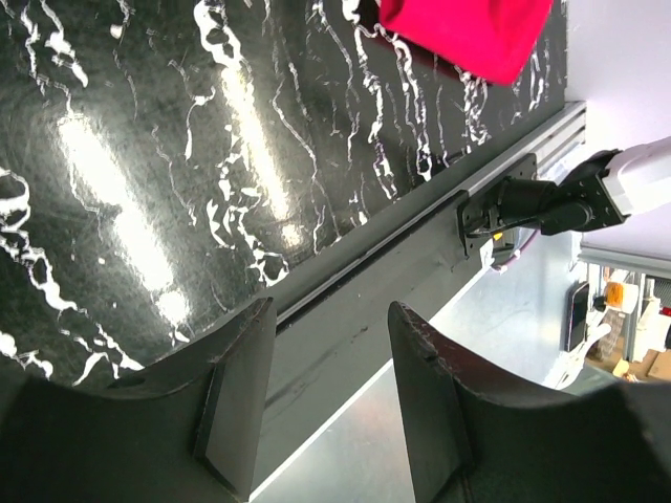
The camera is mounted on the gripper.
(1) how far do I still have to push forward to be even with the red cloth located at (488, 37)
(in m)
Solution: about 0.355 m
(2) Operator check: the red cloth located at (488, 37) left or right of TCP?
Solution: right
